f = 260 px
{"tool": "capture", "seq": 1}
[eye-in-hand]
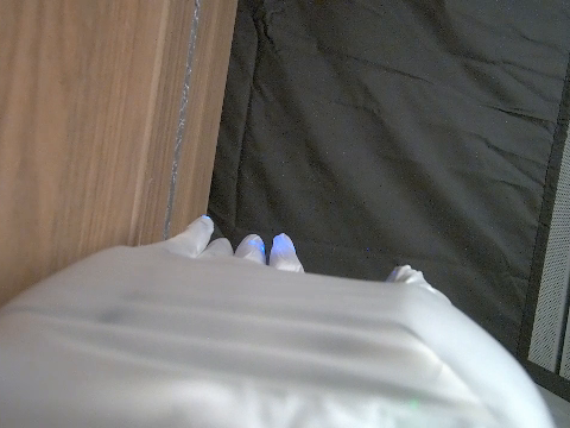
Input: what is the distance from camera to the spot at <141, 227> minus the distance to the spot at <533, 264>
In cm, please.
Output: -45.4 centimeters.
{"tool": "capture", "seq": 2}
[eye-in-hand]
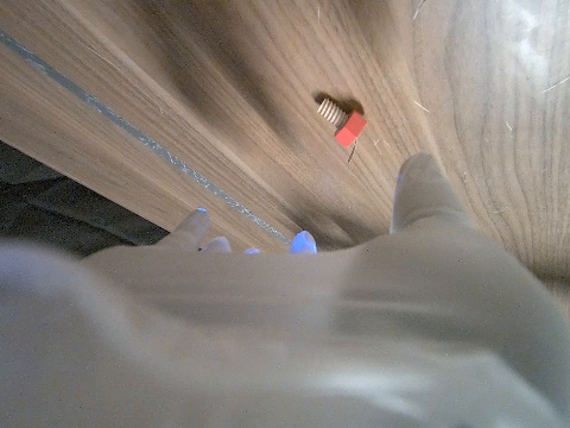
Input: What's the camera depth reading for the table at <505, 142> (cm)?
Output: 19.9 centimeters.
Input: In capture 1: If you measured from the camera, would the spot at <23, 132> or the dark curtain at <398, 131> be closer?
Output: The spot at <23, 132>.
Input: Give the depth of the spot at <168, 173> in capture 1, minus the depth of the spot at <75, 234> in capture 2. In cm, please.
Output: -17.8 centimeters.
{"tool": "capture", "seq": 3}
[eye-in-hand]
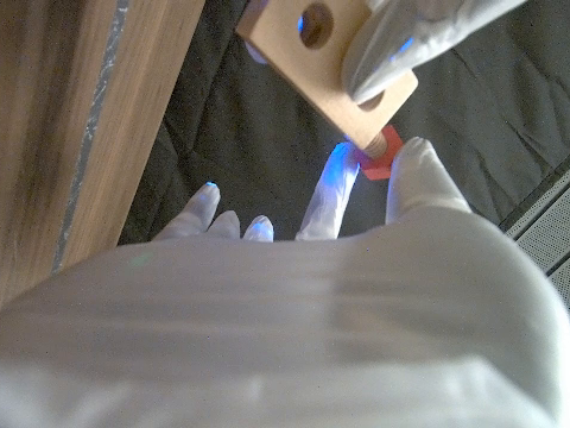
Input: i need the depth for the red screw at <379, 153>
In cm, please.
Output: 12.6 centimeters.
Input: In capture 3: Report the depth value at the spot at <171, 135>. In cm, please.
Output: 45.8 centimeters.
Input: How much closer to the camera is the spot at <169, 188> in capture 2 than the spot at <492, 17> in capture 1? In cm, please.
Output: 25.8 centimeters.
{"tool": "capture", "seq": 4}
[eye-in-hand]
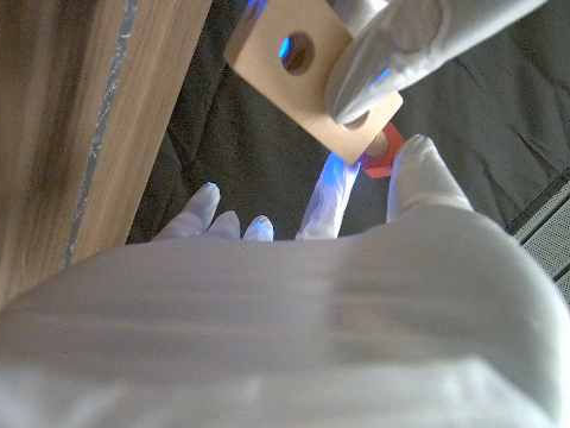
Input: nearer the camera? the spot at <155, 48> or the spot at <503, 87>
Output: The spot at <155, 48>.
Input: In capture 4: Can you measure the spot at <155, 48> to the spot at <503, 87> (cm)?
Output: 59.5 centimeters.
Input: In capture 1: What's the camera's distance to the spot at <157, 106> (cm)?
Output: 21.0 centimeters.
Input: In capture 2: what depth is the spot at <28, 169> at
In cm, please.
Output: 39.9 centimeters.
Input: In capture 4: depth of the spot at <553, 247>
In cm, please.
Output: 114.4 centimeters.
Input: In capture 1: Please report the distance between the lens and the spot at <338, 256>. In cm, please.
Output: 57.7 centimeters.
